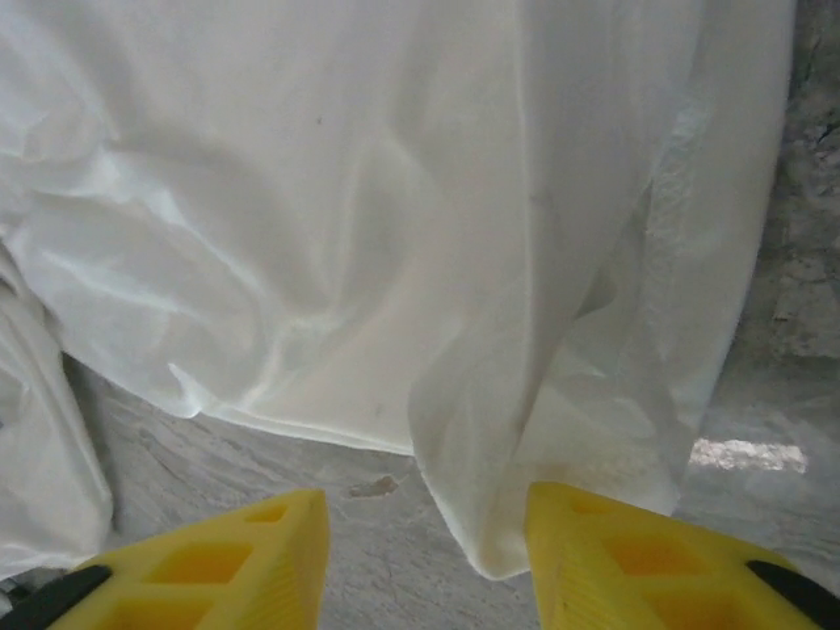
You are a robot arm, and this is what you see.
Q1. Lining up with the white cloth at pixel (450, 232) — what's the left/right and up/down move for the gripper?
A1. right 7 mm, up 35 mm

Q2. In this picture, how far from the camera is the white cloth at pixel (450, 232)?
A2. 130 mm

